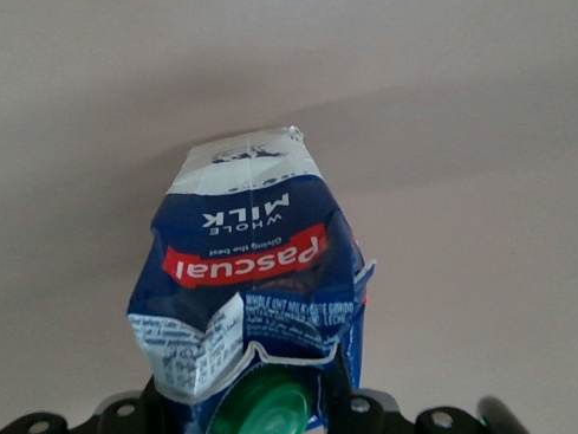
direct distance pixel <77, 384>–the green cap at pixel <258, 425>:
37.5 cm
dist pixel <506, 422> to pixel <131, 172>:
31.9 cm
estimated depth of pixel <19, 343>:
41.6 cm
